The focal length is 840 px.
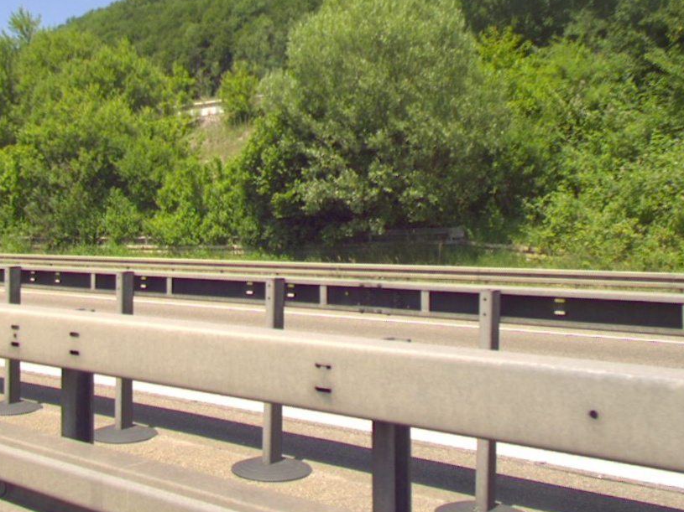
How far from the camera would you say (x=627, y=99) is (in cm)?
2841

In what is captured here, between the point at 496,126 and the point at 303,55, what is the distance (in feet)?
19.8

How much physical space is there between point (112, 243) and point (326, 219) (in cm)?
957

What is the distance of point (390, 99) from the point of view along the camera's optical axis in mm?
24371

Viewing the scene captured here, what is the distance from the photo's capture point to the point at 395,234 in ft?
88.1

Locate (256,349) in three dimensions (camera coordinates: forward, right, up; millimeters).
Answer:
(10969, -1141, -1189)

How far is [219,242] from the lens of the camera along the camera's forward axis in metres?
29.5

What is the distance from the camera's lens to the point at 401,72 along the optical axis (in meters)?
24.7

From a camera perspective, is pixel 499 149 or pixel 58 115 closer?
pixel 499 149

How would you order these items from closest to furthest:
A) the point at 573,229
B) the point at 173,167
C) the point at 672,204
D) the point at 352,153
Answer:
the point at 672,204
the point at 573,229
the point at 352,153
the point at 173,167

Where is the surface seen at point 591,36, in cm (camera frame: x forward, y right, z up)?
(3108, 863, 759)

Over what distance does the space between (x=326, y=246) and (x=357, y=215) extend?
5.22 ft

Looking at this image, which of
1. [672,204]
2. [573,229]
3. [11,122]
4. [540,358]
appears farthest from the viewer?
[11,122]

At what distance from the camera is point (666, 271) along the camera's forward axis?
2211 centimetres

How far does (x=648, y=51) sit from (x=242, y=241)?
47.3 ft

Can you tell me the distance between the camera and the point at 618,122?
1069 inches

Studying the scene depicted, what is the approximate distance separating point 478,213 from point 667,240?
5.93m

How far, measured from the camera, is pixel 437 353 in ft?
36.3

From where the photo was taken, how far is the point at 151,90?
38153mm

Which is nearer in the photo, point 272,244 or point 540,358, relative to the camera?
point 540,358

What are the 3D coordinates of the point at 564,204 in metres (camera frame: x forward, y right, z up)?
(25.30, 6.22, 1.48)

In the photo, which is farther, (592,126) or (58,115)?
(58,115)

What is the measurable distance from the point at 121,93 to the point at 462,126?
64.1 feet
